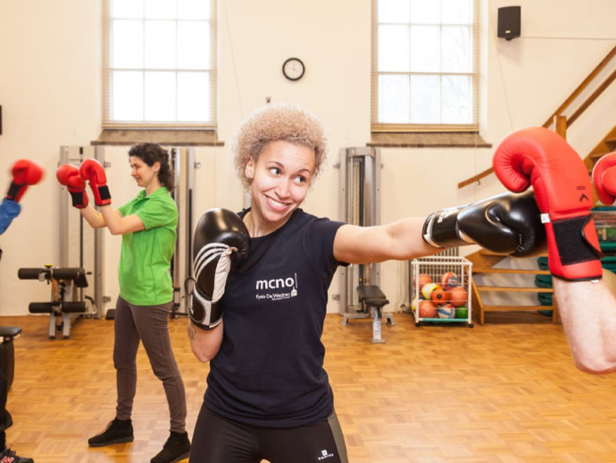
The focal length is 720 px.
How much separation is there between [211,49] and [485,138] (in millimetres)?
3156

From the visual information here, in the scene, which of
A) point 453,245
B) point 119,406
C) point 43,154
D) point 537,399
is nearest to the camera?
point 453,245

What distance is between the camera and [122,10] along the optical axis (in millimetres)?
7773

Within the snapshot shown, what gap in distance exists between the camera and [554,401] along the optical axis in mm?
4407

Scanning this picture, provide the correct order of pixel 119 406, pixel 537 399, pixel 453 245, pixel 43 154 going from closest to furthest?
pixel 453 245 < pixel 119 406 < pixel 537 399 < pixel 43 154

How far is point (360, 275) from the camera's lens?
7442mm

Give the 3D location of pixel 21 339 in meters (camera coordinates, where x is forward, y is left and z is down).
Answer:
(6.25, 2.51, 0.94)

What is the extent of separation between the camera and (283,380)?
5.11 ft

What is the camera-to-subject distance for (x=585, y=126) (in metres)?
7.93

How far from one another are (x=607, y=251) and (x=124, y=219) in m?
5.25

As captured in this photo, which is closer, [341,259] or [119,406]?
[341,259]

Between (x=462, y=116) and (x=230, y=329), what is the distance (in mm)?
7009

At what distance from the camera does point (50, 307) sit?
622cm

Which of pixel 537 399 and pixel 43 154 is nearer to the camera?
pixel 537 399

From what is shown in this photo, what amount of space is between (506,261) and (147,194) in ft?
17.1

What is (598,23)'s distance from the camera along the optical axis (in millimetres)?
7922

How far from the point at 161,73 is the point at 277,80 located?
4.21 ft

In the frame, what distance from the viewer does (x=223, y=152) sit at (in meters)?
7.63

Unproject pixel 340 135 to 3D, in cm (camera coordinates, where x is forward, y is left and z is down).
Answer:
(779, -35, -104)

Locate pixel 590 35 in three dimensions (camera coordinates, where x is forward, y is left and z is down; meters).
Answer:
(7.91, -3.06, -2.12)

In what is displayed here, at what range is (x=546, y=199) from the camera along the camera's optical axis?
1.19 m

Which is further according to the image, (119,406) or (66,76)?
(66,76)

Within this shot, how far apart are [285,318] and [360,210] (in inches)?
234
